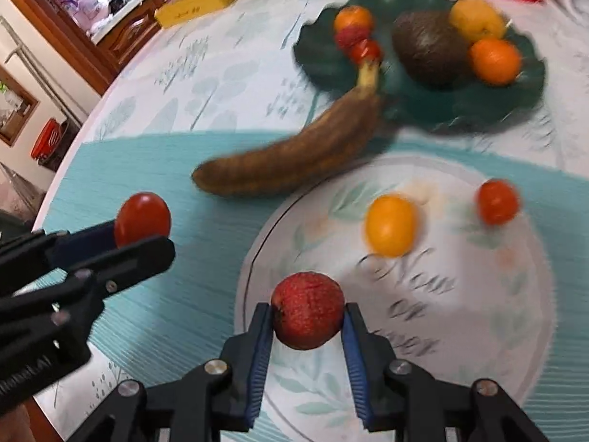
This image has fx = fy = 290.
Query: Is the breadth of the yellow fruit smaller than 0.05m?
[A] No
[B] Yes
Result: B
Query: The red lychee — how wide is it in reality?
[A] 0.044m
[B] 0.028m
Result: B
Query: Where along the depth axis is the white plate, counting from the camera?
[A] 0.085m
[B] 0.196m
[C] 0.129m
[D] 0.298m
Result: C
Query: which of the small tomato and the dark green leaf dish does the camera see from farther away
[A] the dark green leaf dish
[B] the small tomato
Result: A
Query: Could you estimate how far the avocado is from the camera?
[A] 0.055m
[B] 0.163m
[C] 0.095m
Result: B
